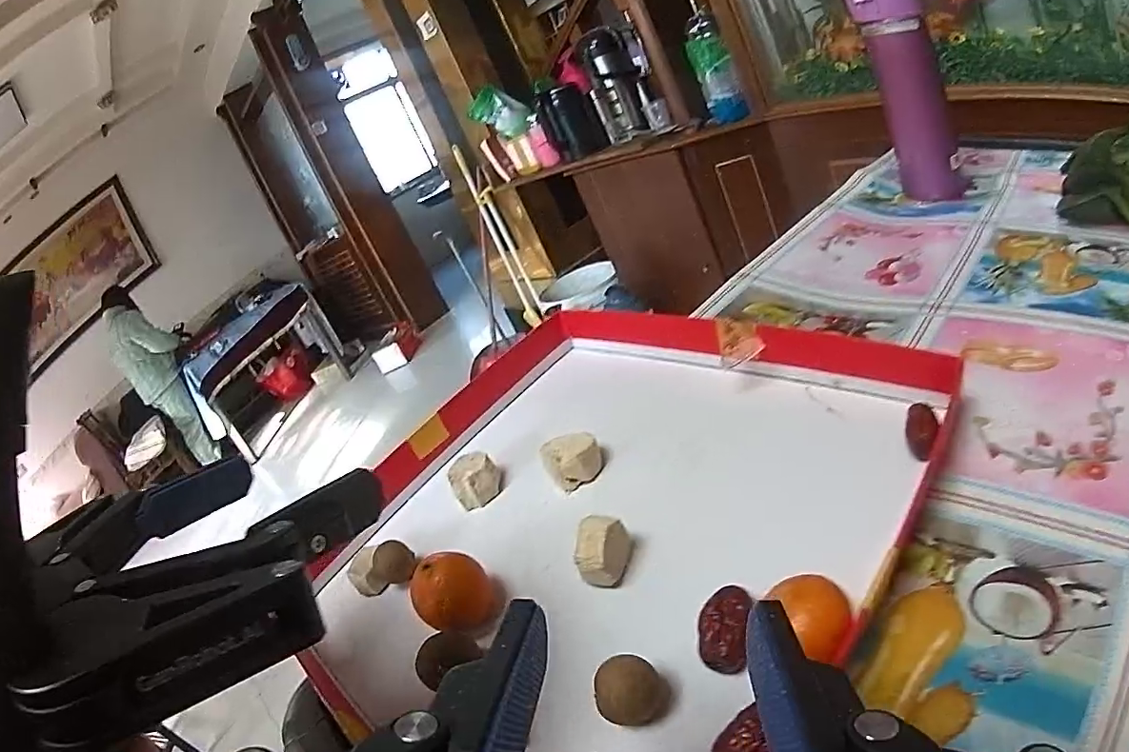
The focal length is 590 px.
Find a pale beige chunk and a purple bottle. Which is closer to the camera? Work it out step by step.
Pale beige chunk: pixel (602, 550), depth ≈ 21.7 cm
Purple bottle: pixel (882, 5), depth ≈ 34.8 cm
Comparison: 21.7 < 34.8
Answer: pale beige chunk
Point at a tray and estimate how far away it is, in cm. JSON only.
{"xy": [766, 468], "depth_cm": 25.5}
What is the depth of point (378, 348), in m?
3.227
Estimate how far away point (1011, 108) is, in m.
0.885
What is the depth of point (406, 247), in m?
3.321
